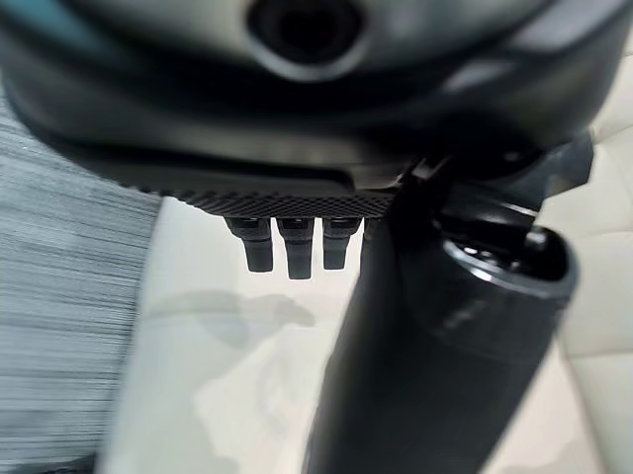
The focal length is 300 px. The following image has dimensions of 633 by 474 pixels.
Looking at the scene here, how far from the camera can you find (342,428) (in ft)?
0.251

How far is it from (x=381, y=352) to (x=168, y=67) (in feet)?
0.209

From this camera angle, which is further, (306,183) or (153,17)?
(306,183)

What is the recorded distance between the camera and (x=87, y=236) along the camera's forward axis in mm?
547

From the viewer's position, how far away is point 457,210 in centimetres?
5.8

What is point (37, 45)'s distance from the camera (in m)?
0.040

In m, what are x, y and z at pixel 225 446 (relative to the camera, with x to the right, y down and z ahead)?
(-0.074, 0.138, 0.209)

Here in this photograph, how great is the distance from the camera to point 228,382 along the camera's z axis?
223mm

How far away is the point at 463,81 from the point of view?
0.046m

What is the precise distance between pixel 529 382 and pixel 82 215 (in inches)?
27.70

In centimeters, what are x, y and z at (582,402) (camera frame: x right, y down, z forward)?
(35.8, 22.0, 42.5)

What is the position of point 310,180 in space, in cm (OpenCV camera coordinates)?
(-0.4, -1.5, 6.4)

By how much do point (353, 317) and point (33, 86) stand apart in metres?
0.073

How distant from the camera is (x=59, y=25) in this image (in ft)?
0.125

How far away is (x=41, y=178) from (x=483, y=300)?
2.438 ft

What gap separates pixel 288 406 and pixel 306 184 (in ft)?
0.654

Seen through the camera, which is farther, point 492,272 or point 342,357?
point 342,357

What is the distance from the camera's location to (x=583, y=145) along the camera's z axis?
2.48 inches

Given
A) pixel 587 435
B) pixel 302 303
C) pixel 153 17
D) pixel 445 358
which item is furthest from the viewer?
pixel 587 435

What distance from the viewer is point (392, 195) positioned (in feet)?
0.248

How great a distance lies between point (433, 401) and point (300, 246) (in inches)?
3.66

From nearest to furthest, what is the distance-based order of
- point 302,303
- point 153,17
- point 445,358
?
point 153,17, point 445,358, point 302,303
